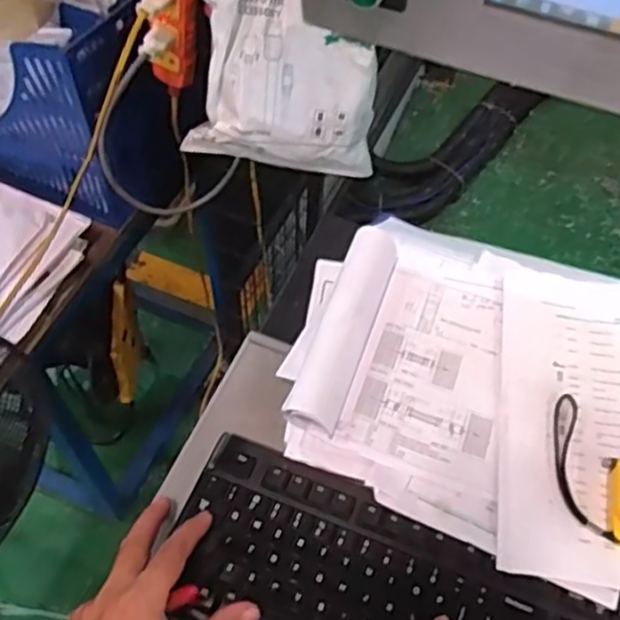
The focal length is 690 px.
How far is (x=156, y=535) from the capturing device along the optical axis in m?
0.53

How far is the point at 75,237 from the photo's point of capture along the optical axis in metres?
1.10

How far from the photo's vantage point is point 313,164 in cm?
87.4

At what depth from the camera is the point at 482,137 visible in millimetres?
2489

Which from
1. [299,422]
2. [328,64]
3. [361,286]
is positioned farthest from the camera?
[328,64]

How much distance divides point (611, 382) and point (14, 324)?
80.1 centimetres

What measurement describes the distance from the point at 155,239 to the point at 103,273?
87.6 centimetres

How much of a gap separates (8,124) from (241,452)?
0.74 m

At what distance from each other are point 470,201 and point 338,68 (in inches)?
65.18

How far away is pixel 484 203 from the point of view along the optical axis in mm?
2395

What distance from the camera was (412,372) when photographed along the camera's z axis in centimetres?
62.3

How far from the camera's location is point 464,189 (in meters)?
2.42

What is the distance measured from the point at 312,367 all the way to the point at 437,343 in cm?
13.1

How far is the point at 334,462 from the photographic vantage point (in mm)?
568

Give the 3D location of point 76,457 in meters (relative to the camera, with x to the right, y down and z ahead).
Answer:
(-0.582, 0.375, 1.730)

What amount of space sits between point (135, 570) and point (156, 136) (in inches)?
31.23

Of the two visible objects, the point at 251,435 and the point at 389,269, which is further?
the point at 389,269

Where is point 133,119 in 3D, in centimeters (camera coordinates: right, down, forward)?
(-25.8, -27.7, 106.3)

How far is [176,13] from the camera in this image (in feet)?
2.99

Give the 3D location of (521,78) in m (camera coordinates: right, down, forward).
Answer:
(0.173, -0.185, 0.575)

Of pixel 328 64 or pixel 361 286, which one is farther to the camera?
pixel 328 64

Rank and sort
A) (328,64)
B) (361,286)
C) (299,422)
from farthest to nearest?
(328,64) → (361,286) → (299,422)
